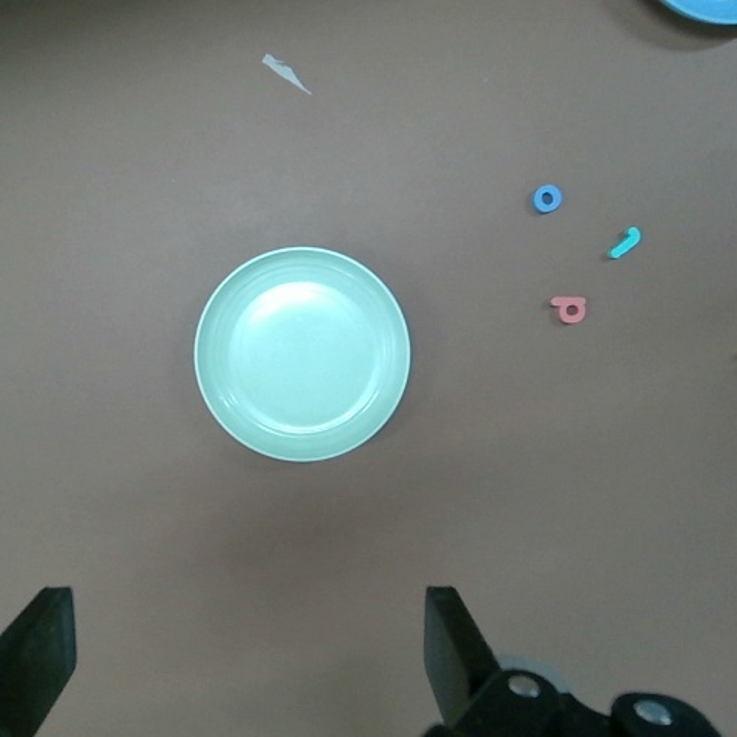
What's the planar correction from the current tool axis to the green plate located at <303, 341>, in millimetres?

Right: 23 mm and up: 59 mm

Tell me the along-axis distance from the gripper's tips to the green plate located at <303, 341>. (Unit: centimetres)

40.5 cm

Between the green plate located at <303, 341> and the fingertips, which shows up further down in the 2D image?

The fingertips

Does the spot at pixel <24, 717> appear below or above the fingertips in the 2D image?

Below

